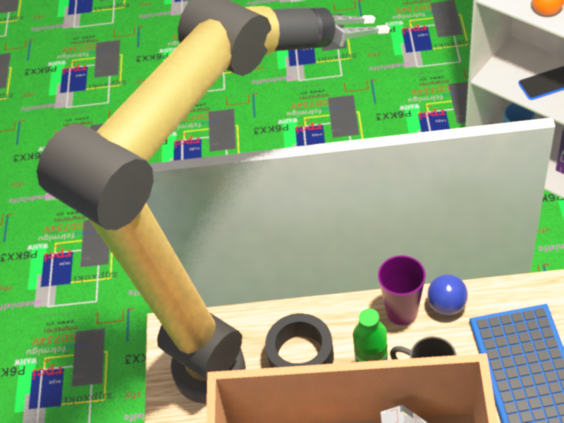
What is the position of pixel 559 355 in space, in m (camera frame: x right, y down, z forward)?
(0.436, 0.227, 1.594)

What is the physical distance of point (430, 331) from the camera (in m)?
1.66

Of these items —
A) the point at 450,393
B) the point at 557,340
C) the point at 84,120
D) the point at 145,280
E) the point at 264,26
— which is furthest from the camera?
the point at 84,120

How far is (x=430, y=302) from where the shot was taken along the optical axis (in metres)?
1.65

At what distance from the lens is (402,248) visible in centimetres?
201.0

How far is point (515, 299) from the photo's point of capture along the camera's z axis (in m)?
1.68

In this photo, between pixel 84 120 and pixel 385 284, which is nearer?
pixel 385 284

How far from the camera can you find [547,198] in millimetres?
2712

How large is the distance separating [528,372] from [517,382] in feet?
0.08

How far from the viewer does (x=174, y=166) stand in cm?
177.9

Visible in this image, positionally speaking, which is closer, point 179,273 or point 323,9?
point 179,273

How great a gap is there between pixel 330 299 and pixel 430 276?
0.44m

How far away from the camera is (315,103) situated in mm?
3004

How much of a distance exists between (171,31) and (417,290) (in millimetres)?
1902

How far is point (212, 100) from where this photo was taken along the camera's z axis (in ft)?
10.02

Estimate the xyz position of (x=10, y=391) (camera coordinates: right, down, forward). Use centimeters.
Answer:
(-67.7, 44.9, 252.5)

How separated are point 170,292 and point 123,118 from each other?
0.28 meters

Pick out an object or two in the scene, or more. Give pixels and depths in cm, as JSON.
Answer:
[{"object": "bottle", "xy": [369, 338], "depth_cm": 151.2}]
